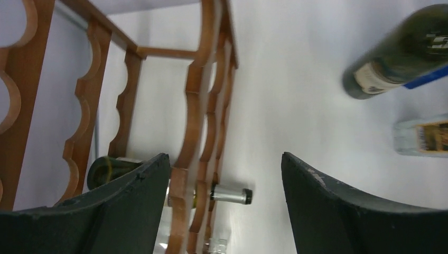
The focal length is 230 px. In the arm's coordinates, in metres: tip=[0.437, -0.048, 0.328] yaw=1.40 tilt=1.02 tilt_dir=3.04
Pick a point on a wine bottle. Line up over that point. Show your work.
Wine bottle: at (409, 53)
Spot straight below the gripper: (245, 158)
Gap right in the image ≈ 0.208 m
Gap up in the image ≈ 0.123 m
Image right, in the arm's axes = (cos(yaw), sin(yaw)) = (cos(1.40), sin(1.40)) = (0.170, 0.985)
Image up, in the arm's axes = (-sin(yaw), cos(yaw)) = (-0.985, 0.170)
Move = gap right × image right + gap up × image up = 0.208 × (0.170, 0.985) + 0.123 × (-0.985, 0.170) = (-0.086, 0.226) m
Goal = tip + move = (0.437, -0.048) + (-0.086, 0.226) = (0.351, 0.178) m
Distance to move = √((-0.086)² + 0.226²) = 0.242 m
Lined up before the move (within 0.02 m)? 0.242 ≥ 0.02, so no
